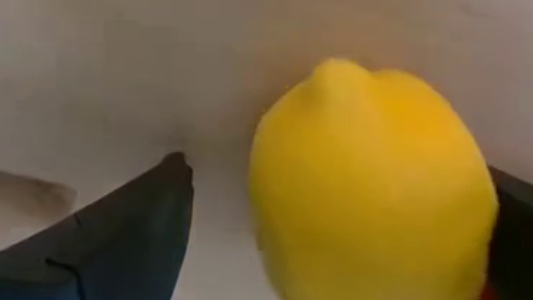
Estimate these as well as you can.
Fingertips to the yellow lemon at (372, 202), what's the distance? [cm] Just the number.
3.3
